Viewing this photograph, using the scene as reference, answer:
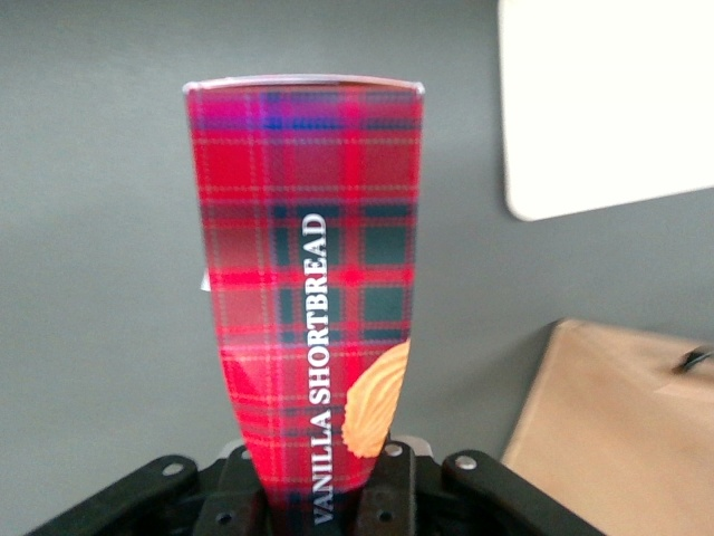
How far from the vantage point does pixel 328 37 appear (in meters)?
0.438

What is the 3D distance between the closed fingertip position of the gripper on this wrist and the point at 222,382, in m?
0.437

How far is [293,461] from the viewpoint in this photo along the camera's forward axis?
9.0cm

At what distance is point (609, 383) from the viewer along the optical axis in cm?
48.2

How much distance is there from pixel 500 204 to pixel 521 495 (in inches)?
18.35

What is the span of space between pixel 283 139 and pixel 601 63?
53.8 cm

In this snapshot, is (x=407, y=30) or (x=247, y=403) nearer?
(x=247, y=403)

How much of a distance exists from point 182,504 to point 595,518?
0.516m

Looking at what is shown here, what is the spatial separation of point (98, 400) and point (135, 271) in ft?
0.604

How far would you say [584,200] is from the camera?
52.8 centimetres

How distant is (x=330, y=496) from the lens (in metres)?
0.094

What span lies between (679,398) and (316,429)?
47.4cm

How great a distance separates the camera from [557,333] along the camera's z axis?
579 millimetres

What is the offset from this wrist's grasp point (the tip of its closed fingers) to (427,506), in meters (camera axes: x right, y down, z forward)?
(0.029, 0.004, -0.059)

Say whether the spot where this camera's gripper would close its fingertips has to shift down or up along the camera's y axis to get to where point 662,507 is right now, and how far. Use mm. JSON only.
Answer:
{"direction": "down", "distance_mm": 165}

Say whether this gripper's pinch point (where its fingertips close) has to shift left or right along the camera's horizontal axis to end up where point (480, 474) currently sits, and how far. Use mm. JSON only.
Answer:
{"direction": "right", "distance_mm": 41}

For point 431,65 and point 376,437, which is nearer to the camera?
point 376,437

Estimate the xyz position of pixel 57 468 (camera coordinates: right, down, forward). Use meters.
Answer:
(-0.401, 0.257, 0.569)

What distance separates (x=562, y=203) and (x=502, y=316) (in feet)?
0.530

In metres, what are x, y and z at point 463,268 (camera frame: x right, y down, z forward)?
(0.130, -0.007, 0.545)

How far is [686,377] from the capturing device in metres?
0.456

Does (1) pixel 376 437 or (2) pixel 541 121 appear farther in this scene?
(2) pixel 541 121

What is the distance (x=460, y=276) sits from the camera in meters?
0.548

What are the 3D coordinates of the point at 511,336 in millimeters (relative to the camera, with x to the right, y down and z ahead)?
(206, 85, 588)

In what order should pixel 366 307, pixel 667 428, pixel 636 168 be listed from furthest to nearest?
pixel 636 168
pixel 667 428
pixel 366 307

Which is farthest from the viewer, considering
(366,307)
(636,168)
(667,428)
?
(636,168)

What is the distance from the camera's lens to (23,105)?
0.425 metres
